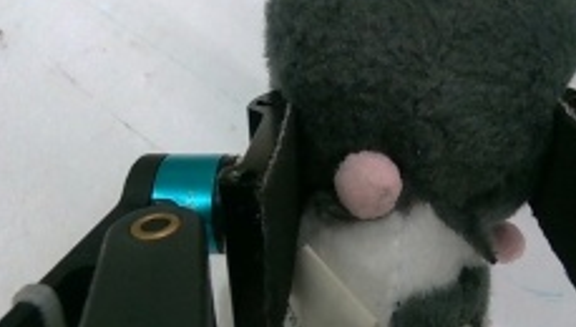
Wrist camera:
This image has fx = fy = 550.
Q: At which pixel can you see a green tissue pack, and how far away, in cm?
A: Green tissue pack not found
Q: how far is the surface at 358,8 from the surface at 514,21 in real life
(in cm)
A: 2.2
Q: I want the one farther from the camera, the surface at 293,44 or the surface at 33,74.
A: surface at 33,74
